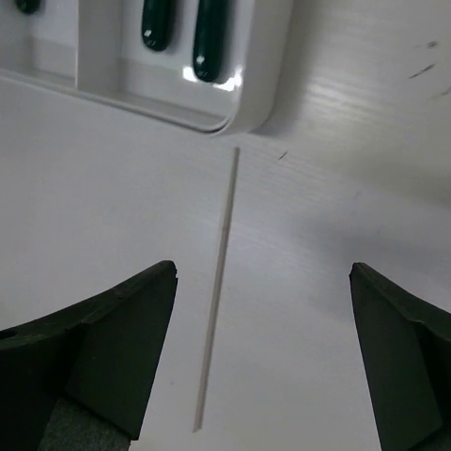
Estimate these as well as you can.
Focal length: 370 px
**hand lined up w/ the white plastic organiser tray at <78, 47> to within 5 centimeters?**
nope

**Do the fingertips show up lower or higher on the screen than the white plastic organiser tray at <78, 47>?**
lower

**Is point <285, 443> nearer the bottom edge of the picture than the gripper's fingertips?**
yep

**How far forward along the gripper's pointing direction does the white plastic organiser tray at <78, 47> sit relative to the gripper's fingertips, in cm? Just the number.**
11.3

